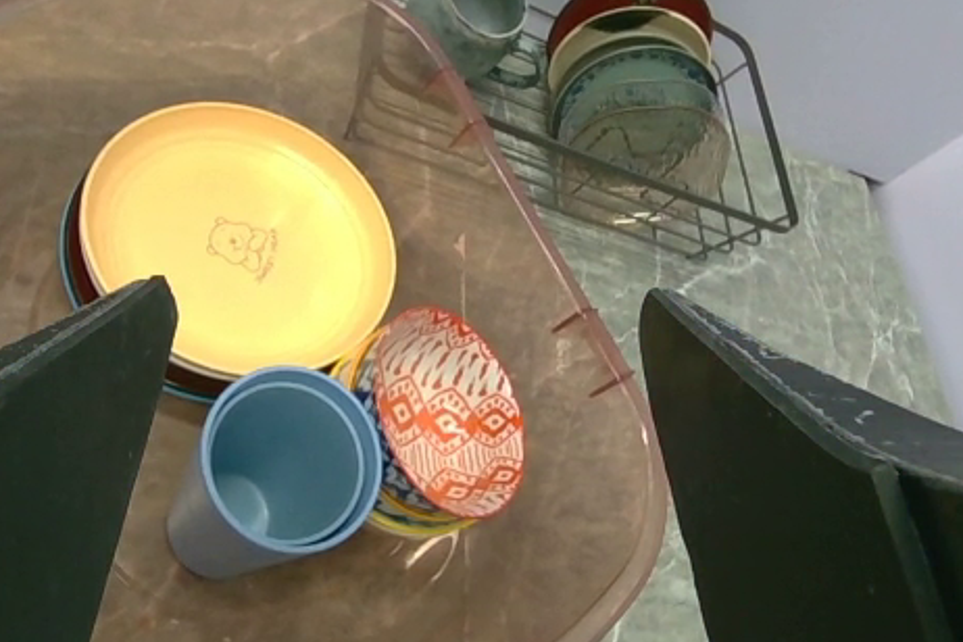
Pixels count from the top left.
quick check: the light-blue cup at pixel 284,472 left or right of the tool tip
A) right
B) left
B) left
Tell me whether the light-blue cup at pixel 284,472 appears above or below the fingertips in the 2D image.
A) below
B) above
A) below
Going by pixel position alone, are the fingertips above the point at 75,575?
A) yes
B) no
A) yes
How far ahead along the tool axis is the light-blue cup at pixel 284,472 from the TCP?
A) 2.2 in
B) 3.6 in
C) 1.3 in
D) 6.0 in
B) 3.6 in
